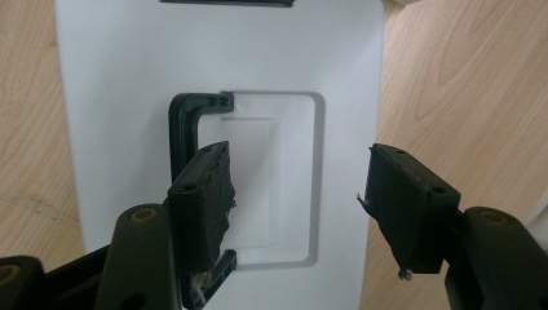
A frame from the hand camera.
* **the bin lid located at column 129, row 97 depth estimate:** 15.2 cm
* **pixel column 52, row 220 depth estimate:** 18.7 cm
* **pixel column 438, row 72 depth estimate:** 19.1 cm
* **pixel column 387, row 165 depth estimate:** 9.2 cm
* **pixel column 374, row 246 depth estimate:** 21.3 cm
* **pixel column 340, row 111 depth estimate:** 16.5 cm
